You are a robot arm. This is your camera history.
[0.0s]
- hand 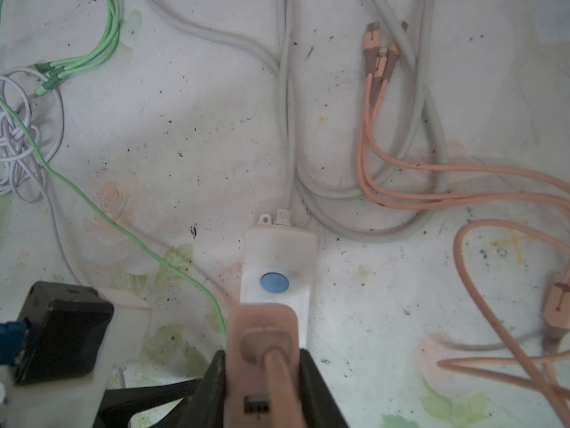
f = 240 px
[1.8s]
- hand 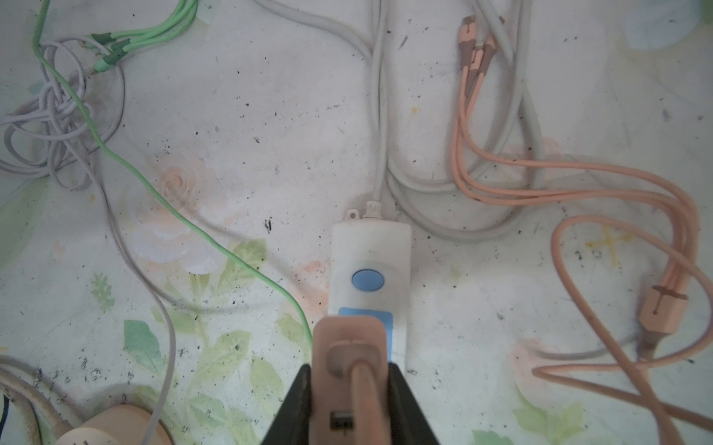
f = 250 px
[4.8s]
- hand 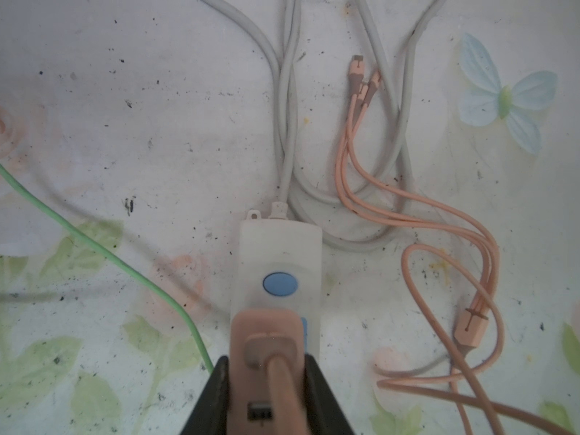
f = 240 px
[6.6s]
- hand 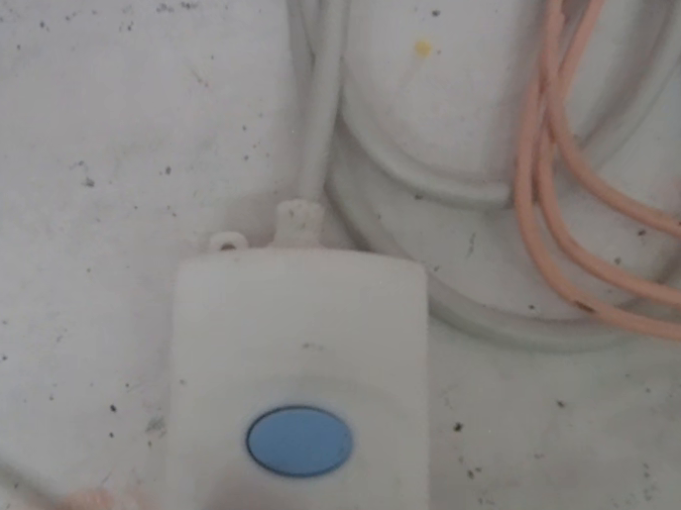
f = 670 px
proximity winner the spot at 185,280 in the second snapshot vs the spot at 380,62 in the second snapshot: The spot at 380,62 in the second snapshot.
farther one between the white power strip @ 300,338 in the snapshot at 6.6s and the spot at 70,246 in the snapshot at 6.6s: The spot at 70,246 in the snapshot at 6.6s.
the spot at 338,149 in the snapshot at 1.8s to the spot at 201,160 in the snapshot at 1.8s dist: 4.8 inches.
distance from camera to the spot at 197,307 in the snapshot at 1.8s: 8.2 inches.
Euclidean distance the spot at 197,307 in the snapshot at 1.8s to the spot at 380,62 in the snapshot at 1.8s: 9.1 inches.
